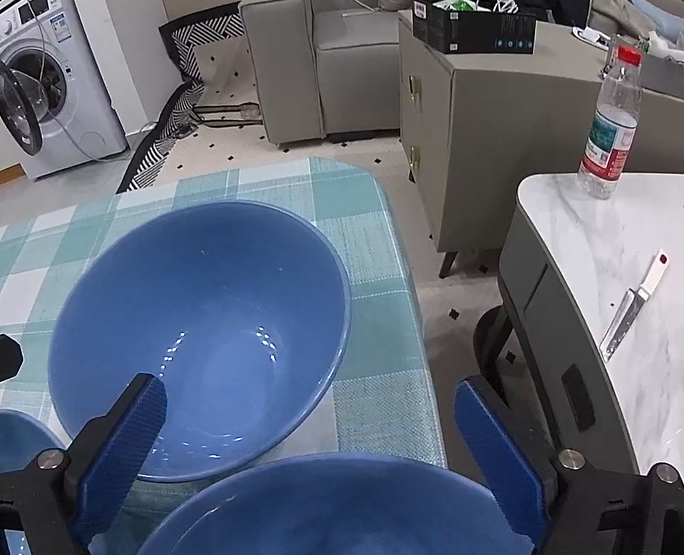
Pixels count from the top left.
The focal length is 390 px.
- Let me know the depth of the spot at (599, 270). (in millimetres) Number only.
= 384
- Let me know the depth of the spot at (391, 425). (in millimetres) Number only.
= 218
- Let me know the depth of the spot at (126, 500). (in millimetres) Number only.
= 186
- Let me know the depth of the spot at (593, 387). (in millimetres) Number only.
= 330
- Let me know the depth of the spot at (48, 204). (in millimetres) Number only.
= 1242
- Let me know the depth of the spot at (84, 356). (in millimetres) Number only.
= 182
- How far is the spot at (48, 204) away from the spot at (599, 270)? (in millimetres) Number only.
= 1784
